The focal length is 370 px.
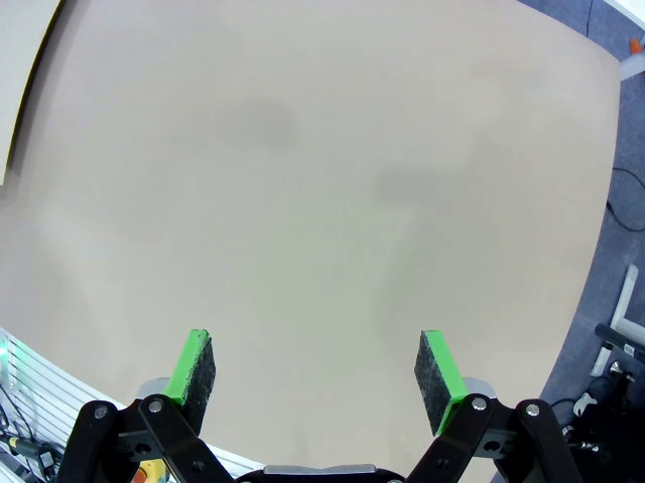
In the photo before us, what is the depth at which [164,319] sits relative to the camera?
0.37 meters

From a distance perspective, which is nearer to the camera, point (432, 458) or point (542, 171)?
point (432, 458)

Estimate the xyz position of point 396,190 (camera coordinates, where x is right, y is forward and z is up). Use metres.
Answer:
(0.069, 0.334, 0.054)

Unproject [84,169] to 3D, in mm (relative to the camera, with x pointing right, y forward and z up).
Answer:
(-277, 354, 92)

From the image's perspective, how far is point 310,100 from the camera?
1.090 ft

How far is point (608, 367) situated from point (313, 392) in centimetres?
150.2

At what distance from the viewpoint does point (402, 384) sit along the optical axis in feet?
1.16

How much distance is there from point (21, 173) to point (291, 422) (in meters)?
0.47

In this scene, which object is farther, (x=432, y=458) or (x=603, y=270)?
(x=603, y=270)

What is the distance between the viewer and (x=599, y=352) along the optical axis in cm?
115.4

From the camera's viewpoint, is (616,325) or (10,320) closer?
(10,320)

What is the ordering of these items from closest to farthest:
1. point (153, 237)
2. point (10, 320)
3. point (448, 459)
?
point (448, 459)
point (153, 237)
point (10, 320)

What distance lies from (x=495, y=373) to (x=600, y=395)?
140.9 cm

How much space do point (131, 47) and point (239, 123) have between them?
178 mm

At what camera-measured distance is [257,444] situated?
1.231 ft

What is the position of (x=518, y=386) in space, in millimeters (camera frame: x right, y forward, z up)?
(215, 343, -153)

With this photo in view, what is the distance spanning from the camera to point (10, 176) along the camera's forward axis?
36.9 centimetres

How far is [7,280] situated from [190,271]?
32.9cm

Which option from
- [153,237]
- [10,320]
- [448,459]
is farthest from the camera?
[10,320]

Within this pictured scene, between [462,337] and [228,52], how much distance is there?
14.89 inches

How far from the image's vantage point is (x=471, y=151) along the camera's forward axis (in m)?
0.33

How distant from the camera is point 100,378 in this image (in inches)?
15.20

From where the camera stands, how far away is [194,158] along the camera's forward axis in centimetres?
34.6
